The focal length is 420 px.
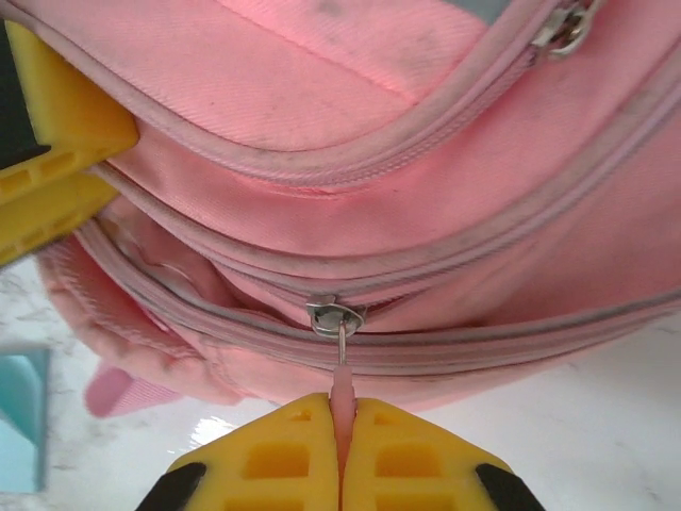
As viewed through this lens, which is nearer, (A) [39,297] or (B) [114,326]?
(B) [114,326]

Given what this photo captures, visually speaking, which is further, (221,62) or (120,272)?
(120,272)

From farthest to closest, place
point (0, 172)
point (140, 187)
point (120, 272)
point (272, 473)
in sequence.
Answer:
point (120, 272)
point (140, 187)
point (0, 172)
point (272, 473)

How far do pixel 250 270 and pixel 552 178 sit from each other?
0.268 ft

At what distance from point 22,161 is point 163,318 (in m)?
0.067

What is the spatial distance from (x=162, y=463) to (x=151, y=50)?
192 mm

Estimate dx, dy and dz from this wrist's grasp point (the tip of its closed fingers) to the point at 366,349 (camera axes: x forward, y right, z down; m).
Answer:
(0.039, 0.008, -0.007)

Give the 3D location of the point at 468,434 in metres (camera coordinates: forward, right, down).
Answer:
(0.164, 0.050, 0.069)

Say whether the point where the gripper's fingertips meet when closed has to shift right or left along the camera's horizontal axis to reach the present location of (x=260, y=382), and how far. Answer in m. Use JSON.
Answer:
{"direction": "left", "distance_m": 0.028}

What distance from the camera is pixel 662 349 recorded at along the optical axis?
0.148 m

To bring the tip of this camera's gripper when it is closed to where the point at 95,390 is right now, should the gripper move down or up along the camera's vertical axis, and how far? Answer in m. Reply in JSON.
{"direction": "down", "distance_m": 0.034}

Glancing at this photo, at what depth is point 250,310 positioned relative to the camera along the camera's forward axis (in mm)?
138

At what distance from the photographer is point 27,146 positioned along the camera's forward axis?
0.098 metres

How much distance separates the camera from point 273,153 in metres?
0.090

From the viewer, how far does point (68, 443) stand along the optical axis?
0.226m

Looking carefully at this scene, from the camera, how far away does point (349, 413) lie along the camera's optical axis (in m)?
0.081

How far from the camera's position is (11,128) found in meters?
0.097

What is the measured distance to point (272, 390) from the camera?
0.143m

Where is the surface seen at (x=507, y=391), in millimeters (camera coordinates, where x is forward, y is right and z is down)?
(162, 64, 51)

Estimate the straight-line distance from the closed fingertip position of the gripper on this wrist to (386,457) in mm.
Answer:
24

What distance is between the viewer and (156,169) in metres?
0.116

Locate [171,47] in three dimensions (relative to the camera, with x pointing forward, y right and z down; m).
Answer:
(0.090, -0.037, -0.046)

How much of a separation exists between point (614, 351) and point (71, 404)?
26.4 centimetres

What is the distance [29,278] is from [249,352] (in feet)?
0.641

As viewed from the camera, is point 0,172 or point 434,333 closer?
point 0,172

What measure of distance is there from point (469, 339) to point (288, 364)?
0.192 feet

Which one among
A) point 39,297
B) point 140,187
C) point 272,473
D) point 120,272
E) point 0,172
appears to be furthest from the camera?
point 39,297
